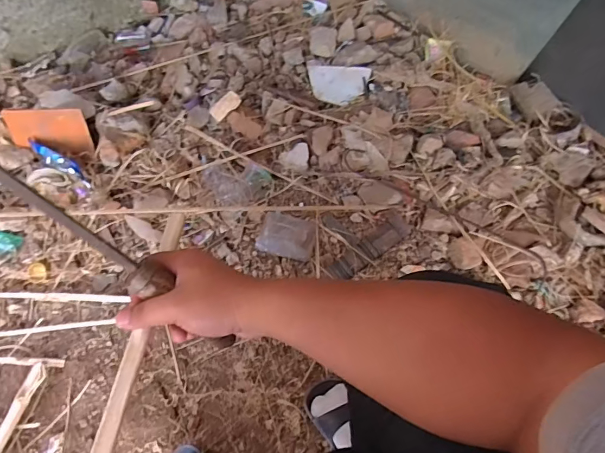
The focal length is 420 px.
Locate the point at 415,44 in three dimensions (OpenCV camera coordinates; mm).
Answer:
(311, -502, 1146)

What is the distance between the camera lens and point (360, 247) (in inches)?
34.13

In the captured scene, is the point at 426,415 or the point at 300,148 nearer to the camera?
the point at 426,415

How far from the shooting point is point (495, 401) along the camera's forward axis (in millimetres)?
269

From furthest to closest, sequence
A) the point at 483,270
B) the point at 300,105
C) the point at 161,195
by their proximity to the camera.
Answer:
the point at 300,105
the point at 161,195
the point at 483,270

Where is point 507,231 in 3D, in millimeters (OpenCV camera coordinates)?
(408, 9, 828)

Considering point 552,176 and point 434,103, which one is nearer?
point 552,176

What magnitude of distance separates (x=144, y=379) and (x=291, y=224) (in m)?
0.41

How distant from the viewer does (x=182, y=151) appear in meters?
0.99

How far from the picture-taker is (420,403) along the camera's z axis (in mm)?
296

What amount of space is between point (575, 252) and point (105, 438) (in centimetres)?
79.2

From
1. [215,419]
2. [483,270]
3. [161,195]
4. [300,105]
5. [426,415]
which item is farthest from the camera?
[300,105]

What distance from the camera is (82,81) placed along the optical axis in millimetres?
1142

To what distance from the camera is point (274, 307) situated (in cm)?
34.2

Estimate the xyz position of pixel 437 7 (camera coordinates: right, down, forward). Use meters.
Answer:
(0.362, -0.587, 1.114)

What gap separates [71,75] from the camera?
114.7 cm

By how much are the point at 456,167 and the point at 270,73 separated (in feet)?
1.83

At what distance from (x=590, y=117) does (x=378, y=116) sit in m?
0.46

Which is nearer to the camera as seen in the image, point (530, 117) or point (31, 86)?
point (530, 117)

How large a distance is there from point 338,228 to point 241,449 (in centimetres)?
46.2

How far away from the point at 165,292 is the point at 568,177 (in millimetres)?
857

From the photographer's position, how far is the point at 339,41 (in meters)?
1.17

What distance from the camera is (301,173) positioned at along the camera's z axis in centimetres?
96.5
